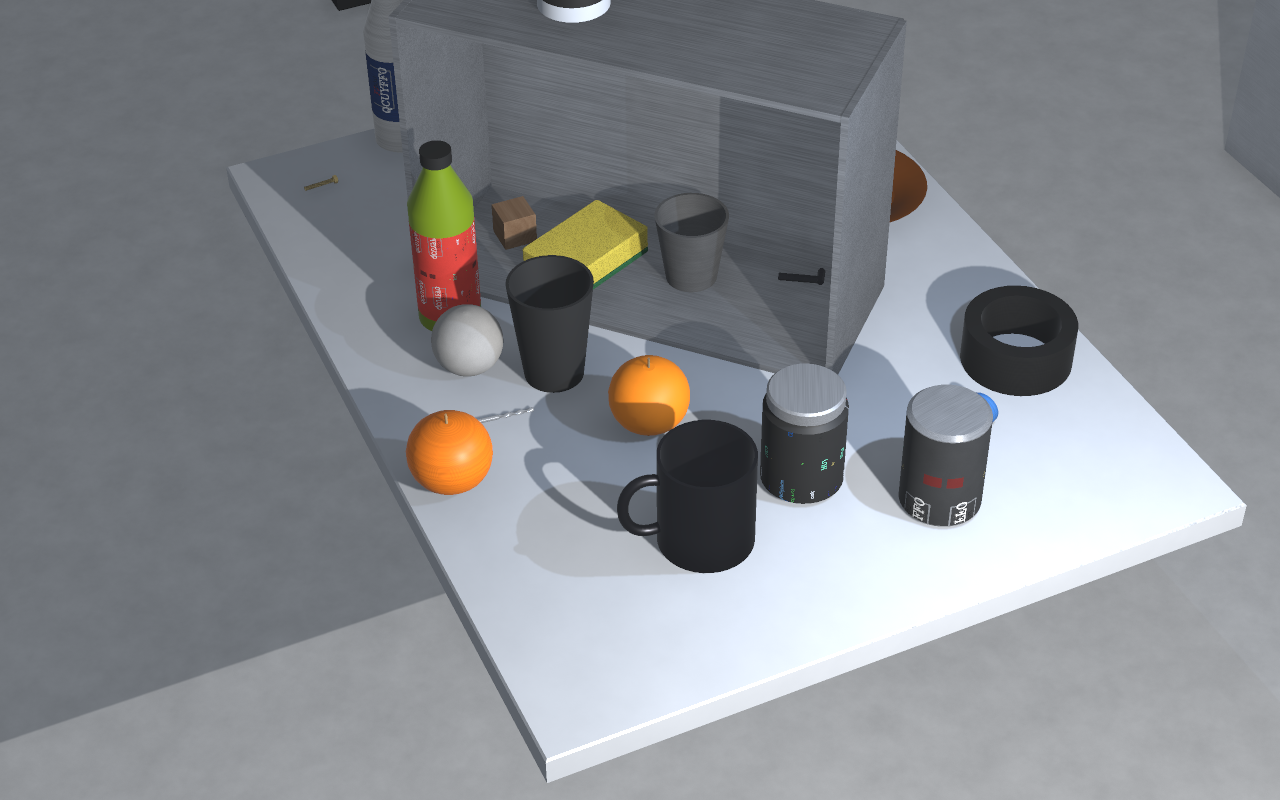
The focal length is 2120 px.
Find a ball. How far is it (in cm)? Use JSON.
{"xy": [467, 340], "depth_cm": 199.0}
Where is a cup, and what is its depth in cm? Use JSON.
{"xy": [551, 319], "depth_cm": 194.4}
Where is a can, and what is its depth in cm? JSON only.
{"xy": [945, 455], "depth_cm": 181.8}
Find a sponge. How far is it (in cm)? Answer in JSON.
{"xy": [594, 240], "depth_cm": 212.9}
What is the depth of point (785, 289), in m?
2.12
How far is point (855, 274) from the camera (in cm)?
199.3
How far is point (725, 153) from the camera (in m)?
2.10
